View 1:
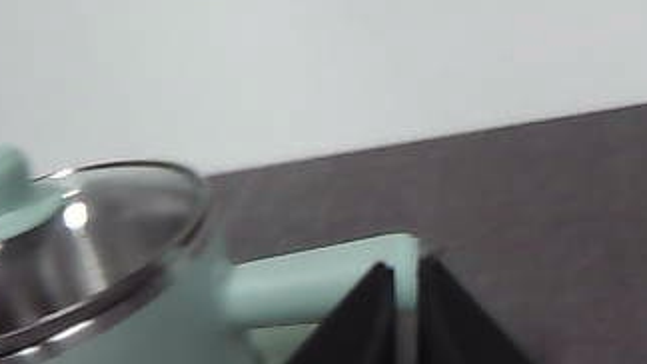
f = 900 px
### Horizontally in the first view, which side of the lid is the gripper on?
Right

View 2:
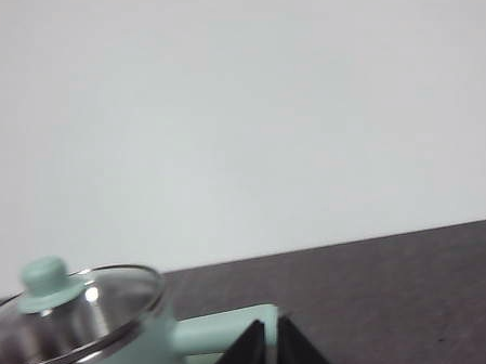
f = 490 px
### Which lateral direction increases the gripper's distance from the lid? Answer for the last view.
Right

